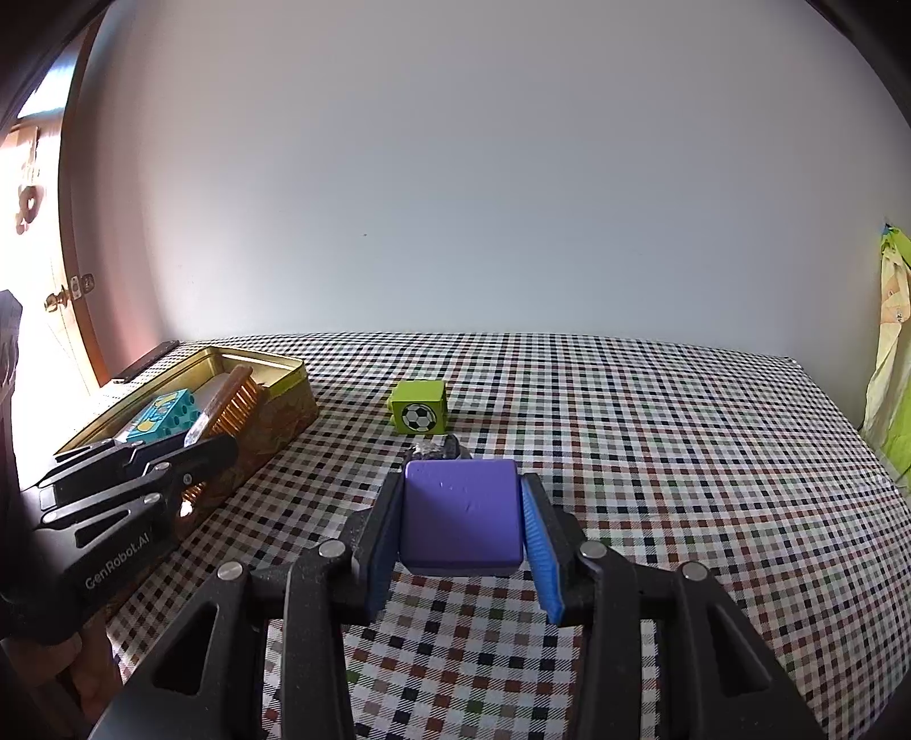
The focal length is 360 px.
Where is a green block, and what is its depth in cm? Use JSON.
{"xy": [415, 404], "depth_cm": 27.2}
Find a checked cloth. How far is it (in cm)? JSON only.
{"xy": [719, 458], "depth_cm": 22.5}
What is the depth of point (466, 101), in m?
0.293
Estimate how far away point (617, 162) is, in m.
0.299
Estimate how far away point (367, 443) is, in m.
0.277
